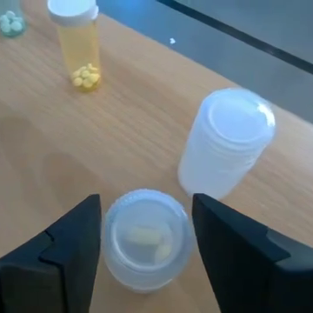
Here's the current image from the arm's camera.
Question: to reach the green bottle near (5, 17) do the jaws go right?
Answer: no

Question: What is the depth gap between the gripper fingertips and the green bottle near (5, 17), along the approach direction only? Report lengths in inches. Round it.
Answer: 6 inches

